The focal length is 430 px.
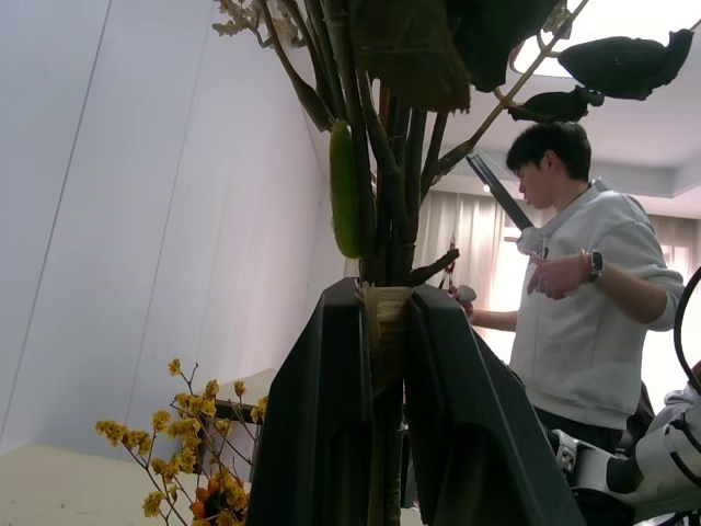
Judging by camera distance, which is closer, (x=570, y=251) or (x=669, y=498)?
(x=669, y=498)

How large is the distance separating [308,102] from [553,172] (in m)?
1.239

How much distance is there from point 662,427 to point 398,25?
41.5 cm

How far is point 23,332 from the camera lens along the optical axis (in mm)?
698

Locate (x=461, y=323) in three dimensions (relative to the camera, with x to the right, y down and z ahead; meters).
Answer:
(0.020, 0.011, 0.077)

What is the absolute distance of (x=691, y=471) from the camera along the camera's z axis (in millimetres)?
318

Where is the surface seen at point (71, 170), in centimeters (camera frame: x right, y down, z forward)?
(-48.9, -16.4, 74.9)

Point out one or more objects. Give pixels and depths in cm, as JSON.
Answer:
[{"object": "light hoodie", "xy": [579, 318], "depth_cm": 104.9}]

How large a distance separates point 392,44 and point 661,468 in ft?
1.316

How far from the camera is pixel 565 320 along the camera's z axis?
106.8cm

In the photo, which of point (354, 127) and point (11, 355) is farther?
point (11, 355)

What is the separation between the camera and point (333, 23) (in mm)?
83

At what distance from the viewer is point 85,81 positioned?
0.750m

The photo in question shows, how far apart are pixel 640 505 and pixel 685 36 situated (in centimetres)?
36.7

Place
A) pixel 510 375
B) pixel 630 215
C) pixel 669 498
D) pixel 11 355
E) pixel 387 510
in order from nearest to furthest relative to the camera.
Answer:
pixel 510 375 → pixel 387 510 → pixel 669 498 → pixel 11 355 → pixel 630 215

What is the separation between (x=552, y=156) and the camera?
1.170 m

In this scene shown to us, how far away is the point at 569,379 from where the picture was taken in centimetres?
105.2

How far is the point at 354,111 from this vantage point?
8.9cm
